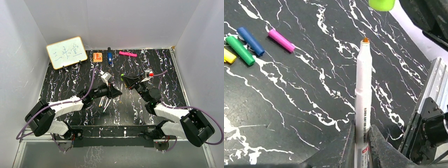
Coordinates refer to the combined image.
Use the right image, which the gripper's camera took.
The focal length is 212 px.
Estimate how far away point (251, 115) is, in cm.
26.0
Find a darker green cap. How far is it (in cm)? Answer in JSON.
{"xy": [239, 50], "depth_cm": 27.0}
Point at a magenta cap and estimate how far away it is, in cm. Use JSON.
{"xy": [282, 40], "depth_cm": 31.5}
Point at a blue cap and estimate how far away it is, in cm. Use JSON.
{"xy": [251, 41], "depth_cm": 28.2}
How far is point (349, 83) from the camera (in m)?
0.384
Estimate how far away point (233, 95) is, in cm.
25.5
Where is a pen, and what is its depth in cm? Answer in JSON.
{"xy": [363, 96], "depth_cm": 12.2}
